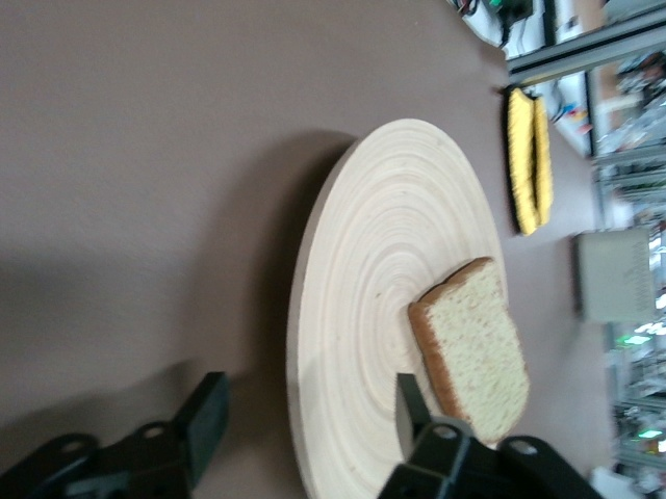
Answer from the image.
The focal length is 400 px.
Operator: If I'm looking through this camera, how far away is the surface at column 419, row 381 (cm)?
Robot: It's 32.7 centimetres away.
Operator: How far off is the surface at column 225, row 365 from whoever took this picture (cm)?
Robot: Its depth is about 20.1 centimetres.
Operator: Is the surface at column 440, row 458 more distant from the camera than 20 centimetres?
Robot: no
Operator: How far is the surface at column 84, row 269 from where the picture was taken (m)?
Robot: 0.153 metres.
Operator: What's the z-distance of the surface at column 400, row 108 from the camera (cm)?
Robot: Its depth is about 36.4 centimetres.
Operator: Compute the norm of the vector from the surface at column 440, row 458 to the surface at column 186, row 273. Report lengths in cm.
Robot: Approximately 13.6 centimetres.
